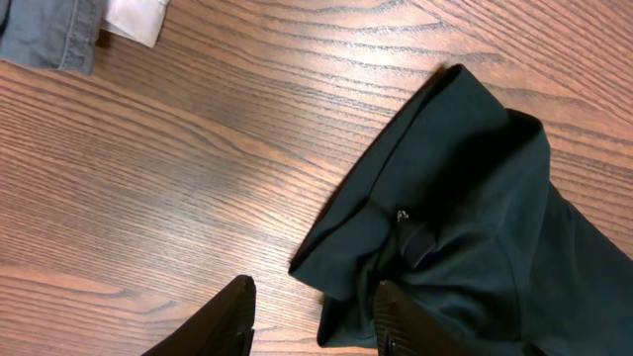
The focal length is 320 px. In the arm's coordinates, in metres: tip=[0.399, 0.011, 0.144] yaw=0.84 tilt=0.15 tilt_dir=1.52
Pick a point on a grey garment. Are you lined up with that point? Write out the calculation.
Grey garment: pixel (49, 36)
Where the gripper would land: (293, 151)
Gap right in the picture ~ -0.120 m
Gap up in the picture ~ 0.074 m
Picture right, in the arm's axes = (cos(yaw), sin(yaw)) = (cos(0.84), sin(0.84)) = (0.667, 0.745)
Picture up, in the arm's axes = (-sin(yaw), cos(yaw)) = (-0.745, 0.667)
Move = gap right * picture right + gap up * picture up = -0.120 * (0.667, 0.745) + 0.074 * (-0.745, 0.667) = (-0.135, -0.040) m
New position = tip + move = (0.399, 0.011) + (-0.135, -0.040) = (0.264, -0.029) m
Length of the move = sqrt((-0.135)**2 + (-0.040)**2) = 0.141 m
Lined up (within 0.02 m)? 0.141 >= 0.02, so no
